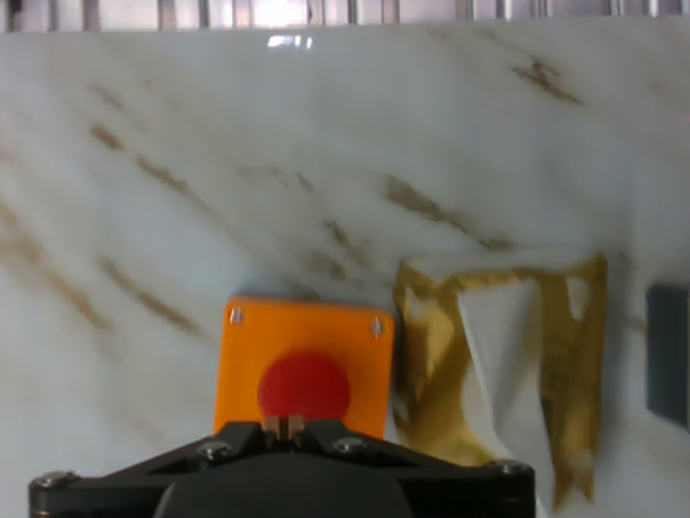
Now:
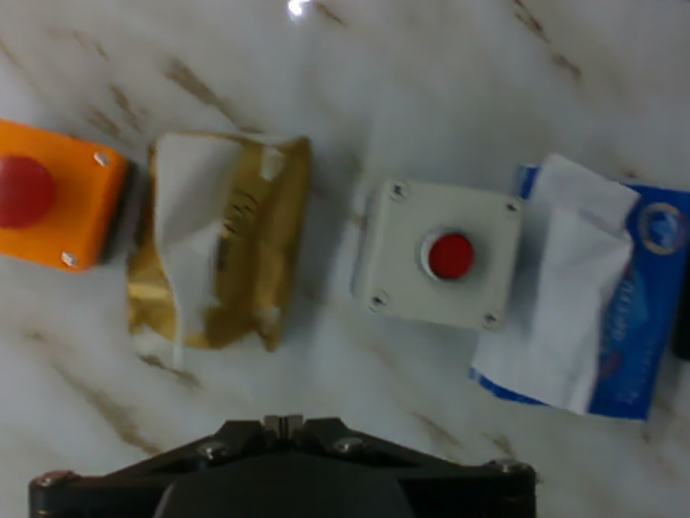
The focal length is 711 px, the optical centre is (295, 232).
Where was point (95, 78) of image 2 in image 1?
[307, 216]
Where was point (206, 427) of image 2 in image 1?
out of view
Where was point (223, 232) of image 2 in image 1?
[542, 392]
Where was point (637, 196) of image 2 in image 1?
out of view
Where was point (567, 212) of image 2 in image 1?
out of view
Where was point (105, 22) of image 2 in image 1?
[307, 151]
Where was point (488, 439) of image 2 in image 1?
out of view
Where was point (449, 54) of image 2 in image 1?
out of view
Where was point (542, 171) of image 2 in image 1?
out of view
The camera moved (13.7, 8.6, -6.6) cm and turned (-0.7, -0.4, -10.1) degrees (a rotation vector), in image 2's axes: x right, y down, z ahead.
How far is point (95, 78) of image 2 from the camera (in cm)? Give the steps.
Match in image 1: (307, 216)
Lens distortion: small
Corrected for the turn = (307, 216) rotated by (0.7, 0.4, 10.1) degrees = (315, 210)
Parallax in x = 315 − 95 = 220 px
Pixels from centre = 315 − 295 = 20 px
Depth = (focal length × move right − pixels from centre × move ahead) / parallax = (711 × 13.7 − 20 × (-6.6)) / 220 = (9740.7 − (-132)) / 220 = 9872.7 / 220 = 44.9 cm
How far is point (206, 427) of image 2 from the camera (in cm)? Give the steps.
Match in image 1: out of view, so can't triangulate
Depth by eye ≈ 45.2 cm
